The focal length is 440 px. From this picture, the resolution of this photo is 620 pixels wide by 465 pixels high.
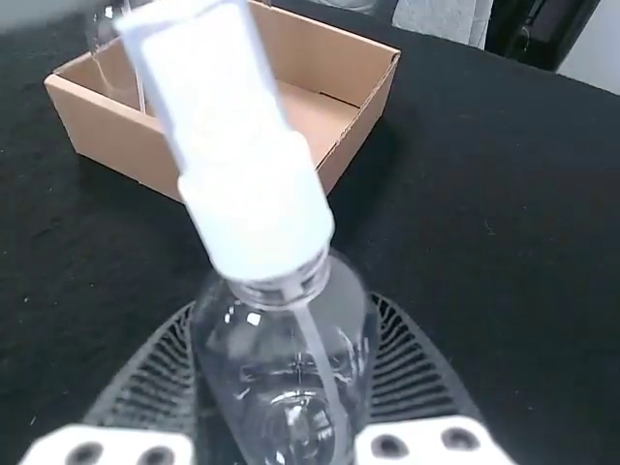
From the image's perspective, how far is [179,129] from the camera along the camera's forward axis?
75 millimetres

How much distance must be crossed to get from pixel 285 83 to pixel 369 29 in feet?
0.407

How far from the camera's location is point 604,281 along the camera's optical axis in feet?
0.808

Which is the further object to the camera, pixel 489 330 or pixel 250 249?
pixel 489 330

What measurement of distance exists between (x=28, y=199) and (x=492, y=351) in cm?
26.0

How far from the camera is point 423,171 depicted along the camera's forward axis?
29.1 cm

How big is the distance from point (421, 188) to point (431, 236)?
3.9 cm

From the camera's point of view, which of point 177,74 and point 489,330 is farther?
point 489,330

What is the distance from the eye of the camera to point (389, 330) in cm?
10.6

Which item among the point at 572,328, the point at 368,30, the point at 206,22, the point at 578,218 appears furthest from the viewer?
the point at 368,30

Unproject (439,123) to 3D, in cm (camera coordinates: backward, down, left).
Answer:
(-32.7, -7.8, -10.0)

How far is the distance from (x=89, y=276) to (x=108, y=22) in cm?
12.2

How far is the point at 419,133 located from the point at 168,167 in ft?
0.591

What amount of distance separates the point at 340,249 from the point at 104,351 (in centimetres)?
12.7

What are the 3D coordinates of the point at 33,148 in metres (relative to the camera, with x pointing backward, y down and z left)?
(-0.272, -0.049, 0.167)

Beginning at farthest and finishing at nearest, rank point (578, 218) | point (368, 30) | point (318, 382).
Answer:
point (368, 30) > point (578, 218) > point (318, 382)

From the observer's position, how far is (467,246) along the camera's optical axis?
0.254 m

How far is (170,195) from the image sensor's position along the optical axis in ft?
0.834

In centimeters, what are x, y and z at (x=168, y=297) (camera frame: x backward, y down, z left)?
(-21.7, 3.4, 6.7)

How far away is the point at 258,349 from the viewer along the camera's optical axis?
0.328ft

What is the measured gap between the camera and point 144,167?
0.805 feet

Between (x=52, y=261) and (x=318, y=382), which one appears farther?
(x=52, y=261)

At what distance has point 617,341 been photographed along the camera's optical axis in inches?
8.80
